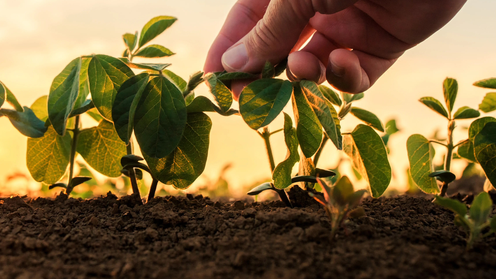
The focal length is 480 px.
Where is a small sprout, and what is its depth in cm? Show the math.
Pixel: (339, 201)
Edges: (334, 236), (339, 178)
Span in the image = sqrt((339 - 334)^2 + (236 - 178)^2) = 58 px
Physical span: about 3.1 cm
Depth = focal length * physical span / span in the image = 480 * 3.1 / 58 = 25.7 cm
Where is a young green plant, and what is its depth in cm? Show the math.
Pixel: (425, 144)
Edges: (424, 191), (455, 80)
Span in the image = sqrt((455 - 424)^2 + (191 - 80)^2) = 115 px
Physical span: about 9.0 cm
Depth = focal length * physical span / span in the image = 480 * 9.0 / 115 = 37.6 cm
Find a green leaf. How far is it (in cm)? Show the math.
Pixel: (160, 118)
Edges: (156, 157), (164, 77)
Span in the image = sqrt((164 - 156)^2 + (157 - 77)^2) = 80 px
Physical span: about 5.2 cm
Depth = focal length * physical span / span in the image = 480 * 5.2 / 80 = 31.2 cm
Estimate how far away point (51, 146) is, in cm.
39.4
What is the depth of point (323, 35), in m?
0.459
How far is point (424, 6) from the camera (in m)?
0.373
